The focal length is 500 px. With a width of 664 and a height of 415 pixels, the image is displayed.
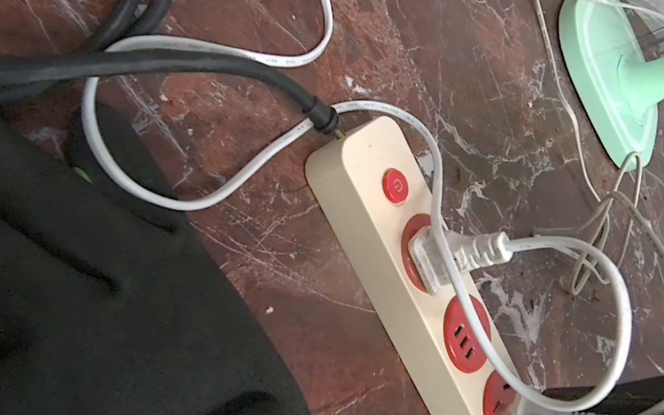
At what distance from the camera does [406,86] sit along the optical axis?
1.012 feet

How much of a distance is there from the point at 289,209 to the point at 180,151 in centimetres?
5.3

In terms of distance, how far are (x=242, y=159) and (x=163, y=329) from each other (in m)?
0.078

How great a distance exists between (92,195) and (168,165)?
0.040m

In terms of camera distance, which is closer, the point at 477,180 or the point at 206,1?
the point at 206,1

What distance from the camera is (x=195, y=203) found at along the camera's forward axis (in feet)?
0.635

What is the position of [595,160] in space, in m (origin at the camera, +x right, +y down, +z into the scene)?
(0.265, -0.044, 0.476)

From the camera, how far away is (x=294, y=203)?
0.236 metres

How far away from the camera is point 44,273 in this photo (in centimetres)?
15.3

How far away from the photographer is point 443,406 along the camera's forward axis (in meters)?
0.250

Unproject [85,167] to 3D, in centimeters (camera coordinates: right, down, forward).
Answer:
(-7.9, -1.2, 17.2)

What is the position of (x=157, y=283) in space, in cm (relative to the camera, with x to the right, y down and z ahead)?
(-5.7, 2.4, 17.5)

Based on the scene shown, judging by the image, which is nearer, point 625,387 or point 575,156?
point 625,387

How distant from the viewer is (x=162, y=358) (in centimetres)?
17.4

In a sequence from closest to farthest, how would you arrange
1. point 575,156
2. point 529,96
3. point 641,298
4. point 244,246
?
point 244,246 → point 529,96 → point 575,156 → point 641,298

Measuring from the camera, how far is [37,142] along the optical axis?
0.580 feet

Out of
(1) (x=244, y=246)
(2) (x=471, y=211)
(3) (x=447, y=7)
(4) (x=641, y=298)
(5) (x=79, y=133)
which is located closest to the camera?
(5) (x=79, y=133)

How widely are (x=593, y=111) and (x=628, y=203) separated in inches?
3.81

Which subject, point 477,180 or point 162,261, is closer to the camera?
point 162,261

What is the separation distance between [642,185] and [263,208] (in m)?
0.512

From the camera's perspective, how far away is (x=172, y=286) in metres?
0.179

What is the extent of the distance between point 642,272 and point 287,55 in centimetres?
45.2

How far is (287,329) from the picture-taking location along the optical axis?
0.220m
